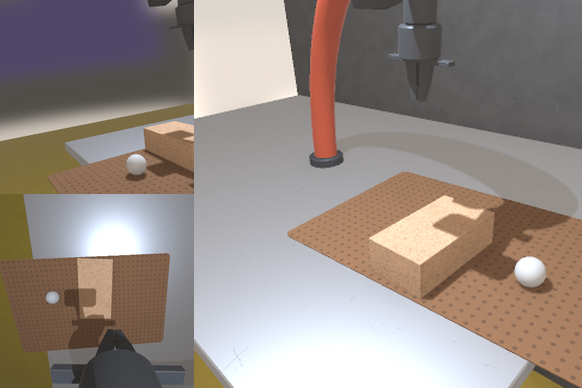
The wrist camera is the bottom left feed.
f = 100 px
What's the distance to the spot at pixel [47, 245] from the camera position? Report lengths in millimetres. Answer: 362 mm
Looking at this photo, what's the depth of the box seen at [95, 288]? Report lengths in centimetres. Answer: 32.0 cm
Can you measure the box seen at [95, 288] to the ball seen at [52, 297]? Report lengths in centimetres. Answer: 14.4 cm
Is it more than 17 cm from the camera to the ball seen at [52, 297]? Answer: yes
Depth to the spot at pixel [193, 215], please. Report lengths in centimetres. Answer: 30.4 cm
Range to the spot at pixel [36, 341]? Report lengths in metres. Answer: 0.448 m
